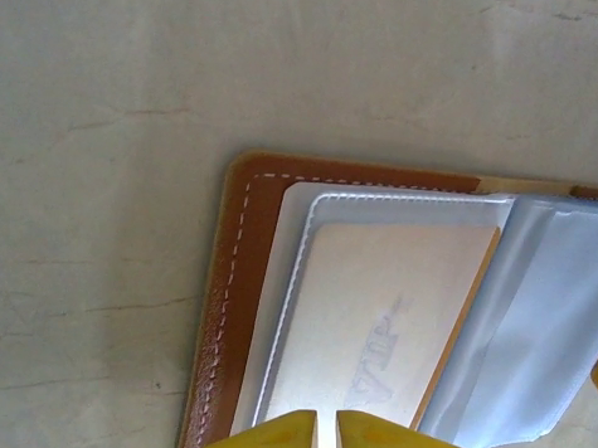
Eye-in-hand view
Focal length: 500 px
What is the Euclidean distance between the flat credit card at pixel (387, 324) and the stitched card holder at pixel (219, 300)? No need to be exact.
4 cm
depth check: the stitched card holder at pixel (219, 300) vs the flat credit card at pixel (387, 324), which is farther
the flat credit card
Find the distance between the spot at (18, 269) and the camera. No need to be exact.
7 cm
